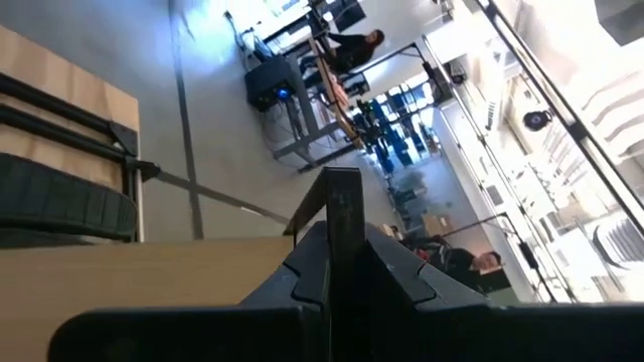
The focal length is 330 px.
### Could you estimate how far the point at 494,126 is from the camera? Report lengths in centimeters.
Approximately 466.4 centimeters.

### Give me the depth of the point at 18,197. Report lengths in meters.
Around 0.414 meters.

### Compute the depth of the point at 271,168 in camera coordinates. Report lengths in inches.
About 132.7 inches from the camera.

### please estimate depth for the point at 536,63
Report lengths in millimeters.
I'd estimate 3427 millimeters.

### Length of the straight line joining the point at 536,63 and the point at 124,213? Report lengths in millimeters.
Around 4119 millimeters, point to point.

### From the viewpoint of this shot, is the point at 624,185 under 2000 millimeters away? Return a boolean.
false

